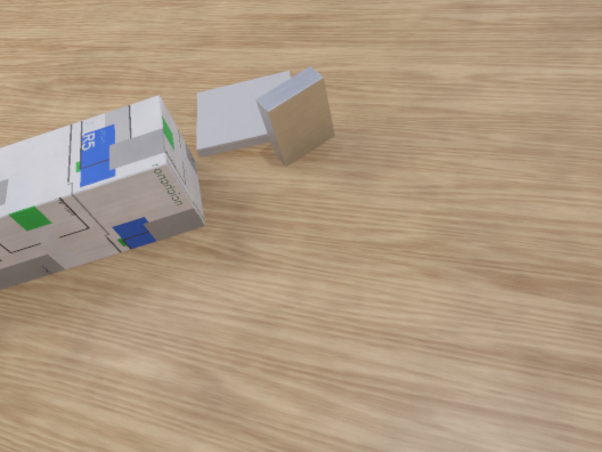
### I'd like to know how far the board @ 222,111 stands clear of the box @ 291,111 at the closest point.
0.5 cm.

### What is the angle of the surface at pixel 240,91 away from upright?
90°.

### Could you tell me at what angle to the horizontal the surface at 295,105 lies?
90°.

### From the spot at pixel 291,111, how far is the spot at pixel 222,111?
11.1 cm.

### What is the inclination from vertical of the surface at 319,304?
90°.

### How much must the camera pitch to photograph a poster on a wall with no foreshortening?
54°.

